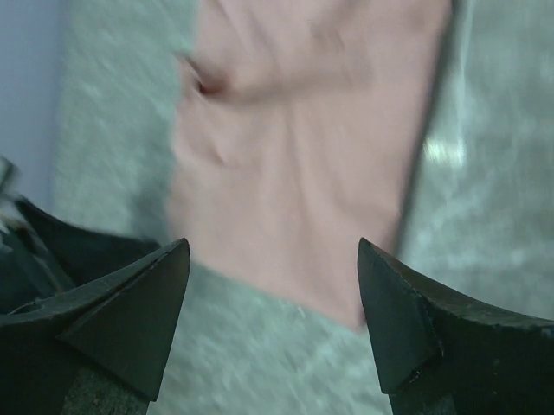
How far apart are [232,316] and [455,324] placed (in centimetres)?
31.7

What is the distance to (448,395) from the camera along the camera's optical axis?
68 millimetres

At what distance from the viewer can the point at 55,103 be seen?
0.584 metres

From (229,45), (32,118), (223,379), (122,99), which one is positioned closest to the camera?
(229,45)

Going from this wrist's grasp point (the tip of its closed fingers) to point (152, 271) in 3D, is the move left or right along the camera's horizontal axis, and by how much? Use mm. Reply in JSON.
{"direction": "left", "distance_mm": 36}

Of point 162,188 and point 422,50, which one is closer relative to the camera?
point 422,50

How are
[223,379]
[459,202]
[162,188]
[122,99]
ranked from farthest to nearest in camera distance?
[122,99], [162,188], [223,379], [459,202]

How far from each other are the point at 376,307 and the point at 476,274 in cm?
14.4

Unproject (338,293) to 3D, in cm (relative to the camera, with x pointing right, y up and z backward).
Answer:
(4.2, -6.8, -26.5)

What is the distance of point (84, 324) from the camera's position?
72mm

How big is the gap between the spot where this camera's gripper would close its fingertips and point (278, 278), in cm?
15.5

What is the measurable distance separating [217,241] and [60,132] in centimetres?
42.8

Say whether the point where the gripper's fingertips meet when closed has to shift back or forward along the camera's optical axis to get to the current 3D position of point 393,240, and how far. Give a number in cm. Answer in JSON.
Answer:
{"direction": "forward", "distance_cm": 10.2}

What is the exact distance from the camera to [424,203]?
241 mm

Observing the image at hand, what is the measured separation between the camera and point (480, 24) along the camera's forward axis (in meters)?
0.218

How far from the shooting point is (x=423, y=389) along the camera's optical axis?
0.252ft

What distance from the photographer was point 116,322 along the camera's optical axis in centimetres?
8.5

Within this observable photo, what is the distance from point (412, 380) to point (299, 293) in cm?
20.4

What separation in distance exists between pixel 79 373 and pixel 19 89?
647 millimetres

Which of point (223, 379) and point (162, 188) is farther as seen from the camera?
point (162, 188)

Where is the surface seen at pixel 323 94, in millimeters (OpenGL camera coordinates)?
(32, 90, -274)

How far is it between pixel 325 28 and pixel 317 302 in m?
0.217

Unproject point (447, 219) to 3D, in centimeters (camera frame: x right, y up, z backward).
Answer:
(11.2, -0.9, -23.2)

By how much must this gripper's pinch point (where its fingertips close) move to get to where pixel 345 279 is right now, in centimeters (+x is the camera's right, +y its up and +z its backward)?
(5.3, -3.8, -11.2)

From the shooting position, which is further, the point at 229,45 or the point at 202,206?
the point at 202,206

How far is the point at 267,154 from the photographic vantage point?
311mm

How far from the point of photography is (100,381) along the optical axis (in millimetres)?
79
